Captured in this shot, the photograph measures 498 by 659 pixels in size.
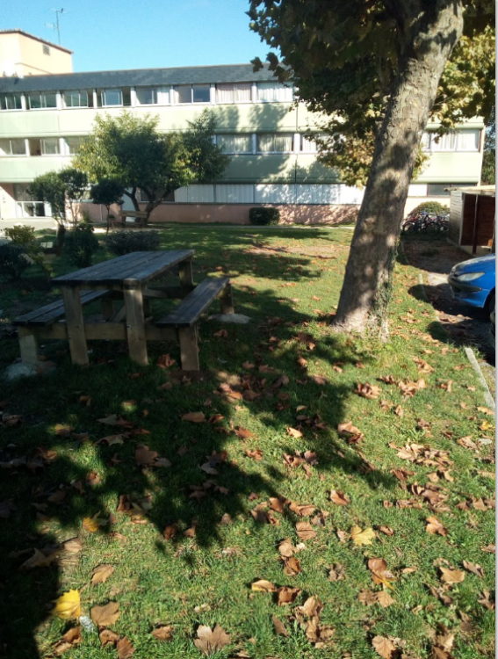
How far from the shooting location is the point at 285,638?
9.36 feet

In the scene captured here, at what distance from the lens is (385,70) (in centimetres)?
995

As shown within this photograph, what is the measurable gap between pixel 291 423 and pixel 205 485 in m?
1.30

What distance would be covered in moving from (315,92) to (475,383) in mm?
10630

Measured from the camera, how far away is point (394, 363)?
666 cm

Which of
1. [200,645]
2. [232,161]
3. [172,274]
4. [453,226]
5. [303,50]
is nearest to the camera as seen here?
[200,645]

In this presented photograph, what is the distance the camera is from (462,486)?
4.33 metres

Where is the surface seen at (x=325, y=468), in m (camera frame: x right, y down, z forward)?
(0.57, 1.04, 4.42)

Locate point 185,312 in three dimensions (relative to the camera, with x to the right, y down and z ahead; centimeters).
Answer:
(-63, -17, 591)

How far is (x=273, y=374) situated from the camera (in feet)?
19.7

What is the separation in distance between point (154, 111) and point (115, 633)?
132 feet

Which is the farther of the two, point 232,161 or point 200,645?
point 232,161

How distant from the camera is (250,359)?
6355 mm

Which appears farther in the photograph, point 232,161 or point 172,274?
point 232,161

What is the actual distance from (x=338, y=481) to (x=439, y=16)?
528cm

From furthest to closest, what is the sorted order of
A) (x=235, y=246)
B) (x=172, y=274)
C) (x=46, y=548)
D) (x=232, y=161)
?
1. (x=232, y=161)
2. (x=235, y=246)
3. (x=172, y=274)
4. (x=46, y=548)

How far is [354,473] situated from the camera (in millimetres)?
4406

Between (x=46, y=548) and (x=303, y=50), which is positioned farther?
(x=303, y=50)

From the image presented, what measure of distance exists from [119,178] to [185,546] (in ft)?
90.2

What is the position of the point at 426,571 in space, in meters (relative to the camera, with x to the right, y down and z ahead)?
(1.02, 1.38, 3.38)

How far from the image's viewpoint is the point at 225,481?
411 cm

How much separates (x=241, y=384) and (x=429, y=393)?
1976 millimetres

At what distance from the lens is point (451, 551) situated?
141 inches
